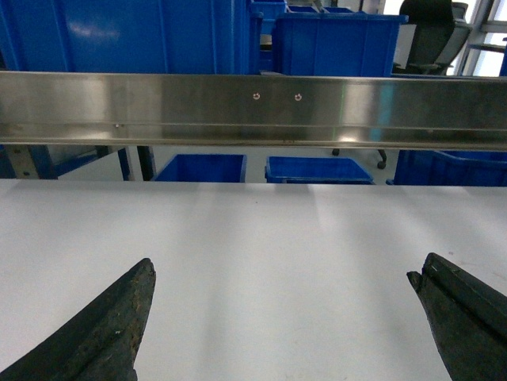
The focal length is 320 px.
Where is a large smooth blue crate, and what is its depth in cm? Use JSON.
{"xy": [326, 36], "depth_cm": 88.0}
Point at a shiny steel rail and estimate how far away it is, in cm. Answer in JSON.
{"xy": [462, 105], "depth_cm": 45.3}
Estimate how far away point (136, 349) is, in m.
0.088
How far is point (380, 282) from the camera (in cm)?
36.4
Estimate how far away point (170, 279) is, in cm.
36.2
